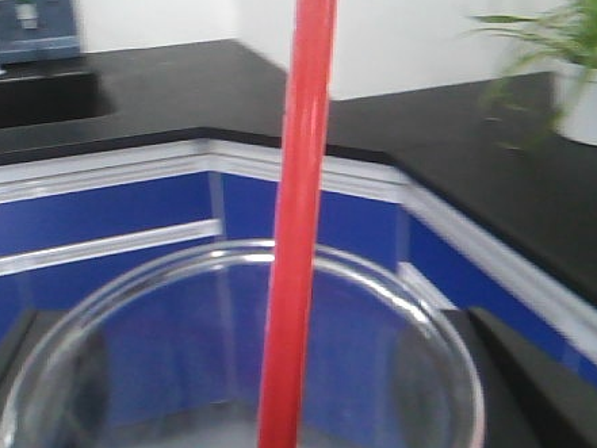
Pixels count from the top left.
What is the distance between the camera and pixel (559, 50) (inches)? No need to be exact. ~42 in
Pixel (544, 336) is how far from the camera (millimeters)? ~835 mm
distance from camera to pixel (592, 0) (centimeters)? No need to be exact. ~103 cm
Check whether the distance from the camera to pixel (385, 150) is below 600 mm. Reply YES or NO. NO
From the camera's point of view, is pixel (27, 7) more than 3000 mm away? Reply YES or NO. NO
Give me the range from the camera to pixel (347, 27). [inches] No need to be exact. ~50 in
